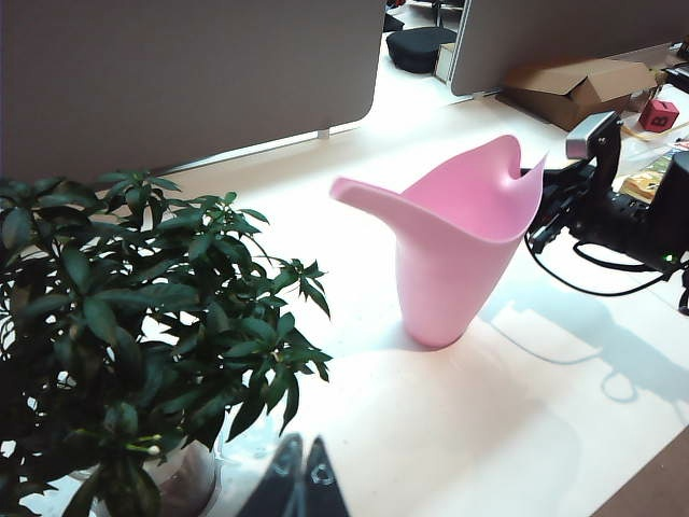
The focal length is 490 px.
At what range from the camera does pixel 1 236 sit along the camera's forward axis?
199mm

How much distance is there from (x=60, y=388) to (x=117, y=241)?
0.251 ft

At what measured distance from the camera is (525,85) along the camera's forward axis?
106.5 centimetres

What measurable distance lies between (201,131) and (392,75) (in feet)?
1.854

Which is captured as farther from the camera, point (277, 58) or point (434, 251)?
point (277, 58)

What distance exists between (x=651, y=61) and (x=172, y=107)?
1.314 meters

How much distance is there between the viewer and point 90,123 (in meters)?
0.661

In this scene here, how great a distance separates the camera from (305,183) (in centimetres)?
81.1

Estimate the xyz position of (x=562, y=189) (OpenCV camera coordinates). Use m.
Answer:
(0.227, -0.077, 0.533)

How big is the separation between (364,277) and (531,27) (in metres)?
0.727

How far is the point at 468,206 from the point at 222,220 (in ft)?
1.145

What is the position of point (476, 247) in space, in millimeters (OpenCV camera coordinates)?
(108, -11, 429)

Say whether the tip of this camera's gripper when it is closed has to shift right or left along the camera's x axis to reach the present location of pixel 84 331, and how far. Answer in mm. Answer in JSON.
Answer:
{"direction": "left", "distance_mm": 93}

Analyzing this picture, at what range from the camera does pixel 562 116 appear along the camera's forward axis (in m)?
1.030

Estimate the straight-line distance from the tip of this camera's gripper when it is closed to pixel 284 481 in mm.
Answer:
12

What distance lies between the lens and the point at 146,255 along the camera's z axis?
25.0 centimetres

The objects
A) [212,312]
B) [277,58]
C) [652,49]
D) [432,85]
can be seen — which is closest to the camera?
[212,312]

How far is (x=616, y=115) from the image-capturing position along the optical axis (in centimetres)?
47.8

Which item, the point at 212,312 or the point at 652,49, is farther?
the point at 652,49

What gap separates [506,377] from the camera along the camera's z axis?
564mm

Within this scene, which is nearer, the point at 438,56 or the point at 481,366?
the point at 481,366

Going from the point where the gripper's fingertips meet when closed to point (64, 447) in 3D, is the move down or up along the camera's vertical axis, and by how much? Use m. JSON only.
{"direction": "down", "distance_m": 0.027}

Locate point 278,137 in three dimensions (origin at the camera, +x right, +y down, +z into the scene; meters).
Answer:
(-0.132, -0.214, 0.854)

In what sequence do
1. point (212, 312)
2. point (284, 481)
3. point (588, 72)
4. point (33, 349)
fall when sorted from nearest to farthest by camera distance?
1. point (284, 481)
2. point (33, 349)
3. point (212, 312)
4. point (588, 72)

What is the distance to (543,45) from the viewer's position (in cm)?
109.3

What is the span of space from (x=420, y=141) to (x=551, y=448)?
2.025 ft

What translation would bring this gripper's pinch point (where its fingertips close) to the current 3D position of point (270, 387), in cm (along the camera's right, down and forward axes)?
(-2.8, 1.9, 12.2)
